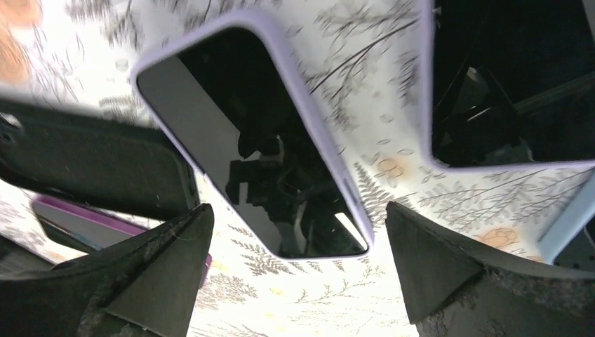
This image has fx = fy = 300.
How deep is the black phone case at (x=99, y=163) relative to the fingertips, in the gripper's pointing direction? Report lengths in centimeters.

4.4

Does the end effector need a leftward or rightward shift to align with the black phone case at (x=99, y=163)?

left

